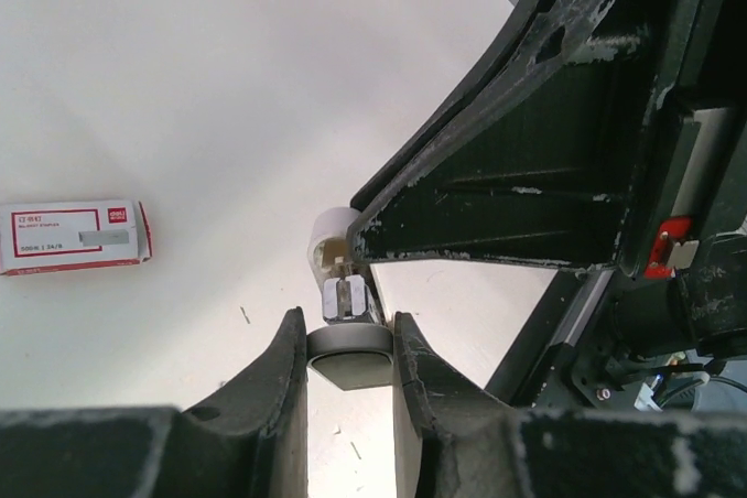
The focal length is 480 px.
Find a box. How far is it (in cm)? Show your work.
Location: (57, 236)
Edges: (68, 202), (74, 269)
Apparent size = sqrt((74 - 68)^2 + (269 - 202)^2) = 67 px
True size: about 4.0 cm
Depth = focal length * true size / apparent size = 480 * 4.0 / 67 = 28.7 cm
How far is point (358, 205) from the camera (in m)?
0.160
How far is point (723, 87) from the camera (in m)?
0.106
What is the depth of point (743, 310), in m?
0.324
